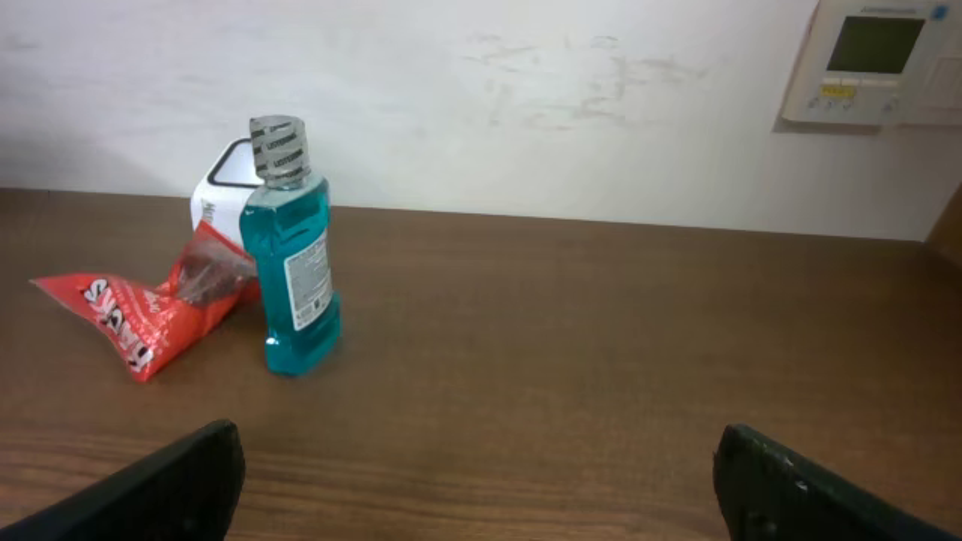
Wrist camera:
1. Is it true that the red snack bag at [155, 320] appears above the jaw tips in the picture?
Yes.
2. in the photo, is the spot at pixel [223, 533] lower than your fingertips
Yes.
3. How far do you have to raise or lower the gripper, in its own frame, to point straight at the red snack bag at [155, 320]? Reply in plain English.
It's 10.4 cm down.
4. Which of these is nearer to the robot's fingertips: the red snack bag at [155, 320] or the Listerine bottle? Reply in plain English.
That would be the Listerine bottle.
